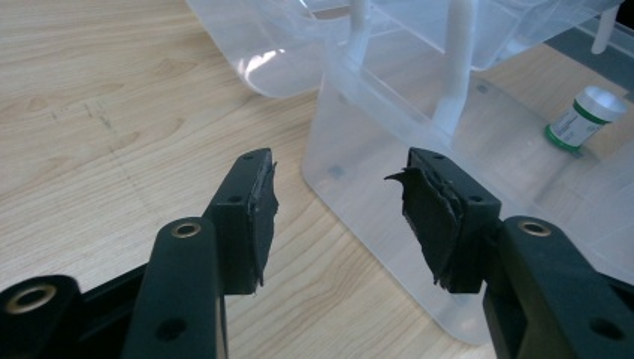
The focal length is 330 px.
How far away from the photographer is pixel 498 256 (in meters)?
0.073

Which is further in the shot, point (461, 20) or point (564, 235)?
point (461, 20)

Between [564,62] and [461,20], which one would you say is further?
[564,62]

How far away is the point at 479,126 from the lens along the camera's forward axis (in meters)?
0.338

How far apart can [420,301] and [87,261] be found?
191 millimetres

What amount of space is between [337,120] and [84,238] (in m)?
0.157

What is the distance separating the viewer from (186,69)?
0.957ft

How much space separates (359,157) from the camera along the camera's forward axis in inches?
7.29

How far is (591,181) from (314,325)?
31.9 cm

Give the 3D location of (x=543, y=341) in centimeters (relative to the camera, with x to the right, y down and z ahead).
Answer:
(3.7, 2.6, 5.2)

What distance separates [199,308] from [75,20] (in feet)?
1.195

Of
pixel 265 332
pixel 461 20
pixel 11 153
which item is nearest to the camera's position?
pixel 461 20

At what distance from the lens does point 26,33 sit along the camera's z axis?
0.274m

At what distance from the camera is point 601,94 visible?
1.015 ft

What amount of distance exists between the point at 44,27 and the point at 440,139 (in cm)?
34.8

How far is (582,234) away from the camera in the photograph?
0.269 m

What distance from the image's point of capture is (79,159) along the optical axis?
0.211m

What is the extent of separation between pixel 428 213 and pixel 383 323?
4.68 inches

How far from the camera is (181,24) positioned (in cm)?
33.5

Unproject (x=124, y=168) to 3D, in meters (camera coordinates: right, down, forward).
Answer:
(-0.128, -0.008, 0.215)

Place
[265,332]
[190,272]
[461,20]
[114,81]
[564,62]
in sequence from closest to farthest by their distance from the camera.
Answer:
1. [190,272]
2. [461,20]
3. [265,332]
4. [114,81]
5. [564,62]

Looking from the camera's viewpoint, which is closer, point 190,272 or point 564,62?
point 190,272

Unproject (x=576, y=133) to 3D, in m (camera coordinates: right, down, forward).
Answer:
(0.263, -0.046, 0.326)
